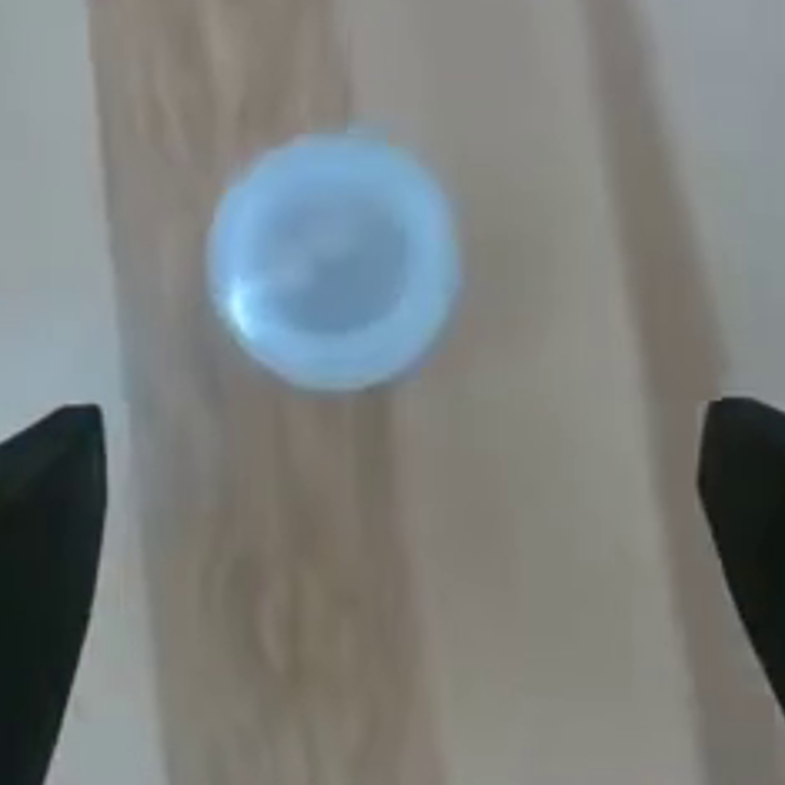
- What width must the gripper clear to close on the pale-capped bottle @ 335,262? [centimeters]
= 3.0
